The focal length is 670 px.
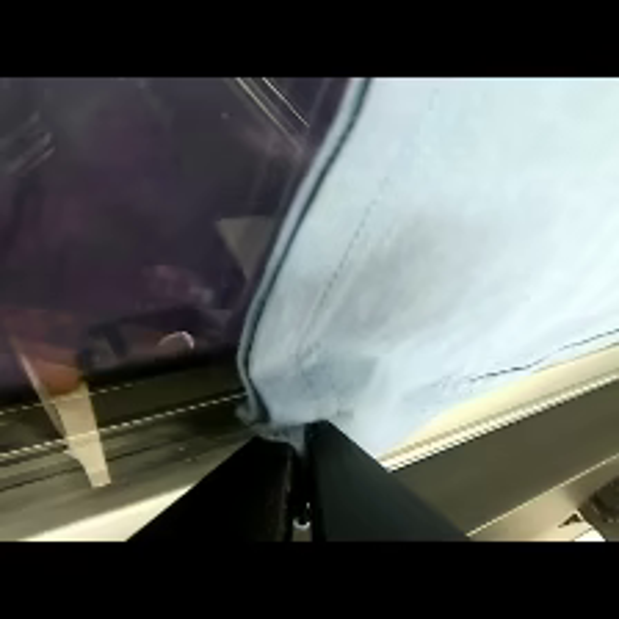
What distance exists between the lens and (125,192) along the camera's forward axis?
10.5cm

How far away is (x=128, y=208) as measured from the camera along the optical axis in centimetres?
10.8

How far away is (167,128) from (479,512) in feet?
0.771

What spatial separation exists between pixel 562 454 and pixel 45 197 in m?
0.288

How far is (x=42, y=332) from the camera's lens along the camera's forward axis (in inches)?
4.64

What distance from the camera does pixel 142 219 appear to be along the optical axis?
0.111 m

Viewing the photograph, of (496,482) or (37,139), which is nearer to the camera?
(37,139)

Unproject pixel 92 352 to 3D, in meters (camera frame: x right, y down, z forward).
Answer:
(-0.038, 0.006, 0.128)

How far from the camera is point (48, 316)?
0.380 ft

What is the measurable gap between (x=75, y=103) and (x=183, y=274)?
0.138 feet

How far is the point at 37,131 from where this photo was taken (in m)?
0.090

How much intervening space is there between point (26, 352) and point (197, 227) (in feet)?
0.125

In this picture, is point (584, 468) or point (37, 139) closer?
point (37, 139)

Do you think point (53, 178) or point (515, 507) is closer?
point (53, 178)

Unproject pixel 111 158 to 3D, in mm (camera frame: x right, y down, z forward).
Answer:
(-27, -24, 99)

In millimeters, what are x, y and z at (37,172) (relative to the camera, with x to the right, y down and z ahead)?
(-36, -21, 95)

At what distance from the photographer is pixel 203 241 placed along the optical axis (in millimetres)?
122

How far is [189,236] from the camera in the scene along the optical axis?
0.392 ft

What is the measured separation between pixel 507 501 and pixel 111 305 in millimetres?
228

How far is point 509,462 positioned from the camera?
302 millimetres

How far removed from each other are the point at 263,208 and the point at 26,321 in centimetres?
4.7
